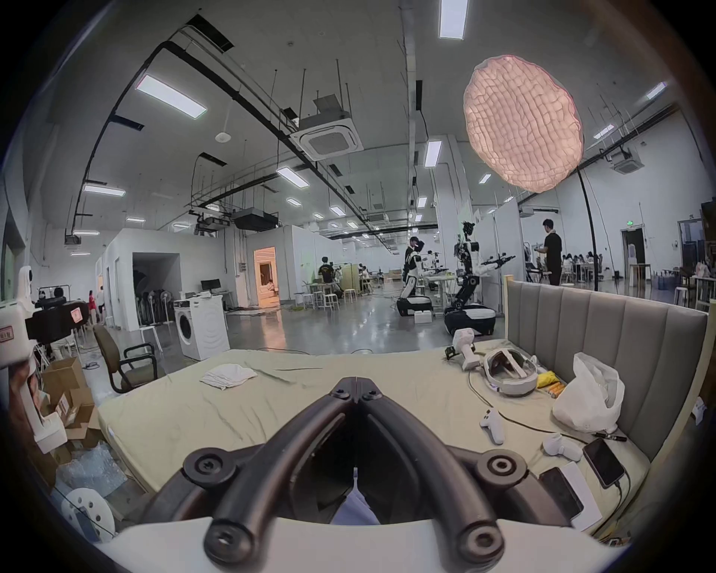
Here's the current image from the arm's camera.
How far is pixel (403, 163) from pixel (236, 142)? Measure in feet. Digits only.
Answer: 19.1
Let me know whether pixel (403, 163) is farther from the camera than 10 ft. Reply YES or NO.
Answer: YES
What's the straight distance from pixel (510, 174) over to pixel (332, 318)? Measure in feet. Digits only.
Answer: 14.7
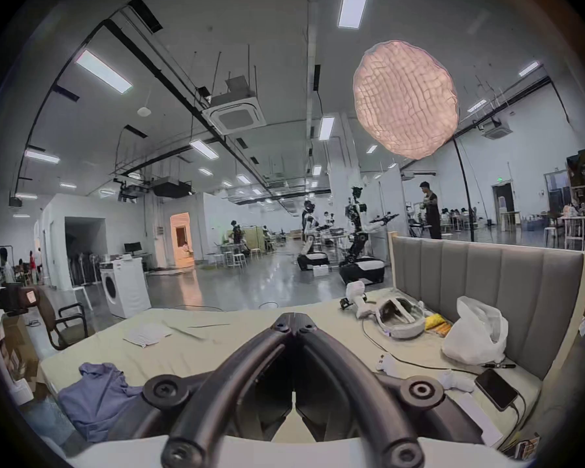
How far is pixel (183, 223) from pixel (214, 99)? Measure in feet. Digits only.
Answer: 19.2
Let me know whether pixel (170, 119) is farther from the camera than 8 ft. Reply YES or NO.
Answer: YES
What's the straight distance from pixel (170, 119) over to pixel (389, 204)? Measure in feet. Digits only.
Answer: 22.9
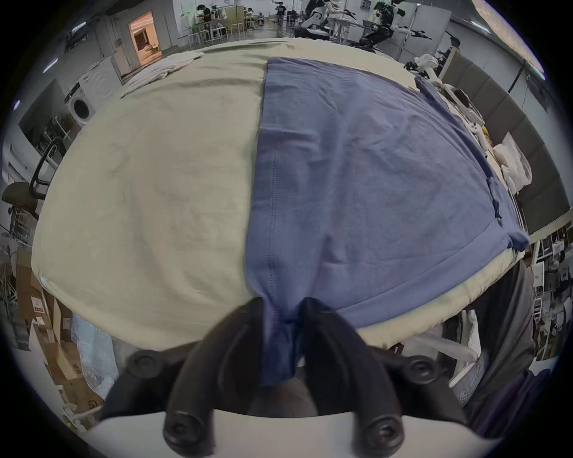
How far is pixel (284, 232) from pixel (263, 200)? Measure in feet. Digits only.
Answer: 0.1
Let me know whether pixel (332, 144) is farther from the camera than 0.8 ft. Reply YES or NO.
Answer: NO
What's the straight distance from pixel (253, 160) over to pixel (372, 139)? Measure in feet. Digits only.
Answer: 0.5
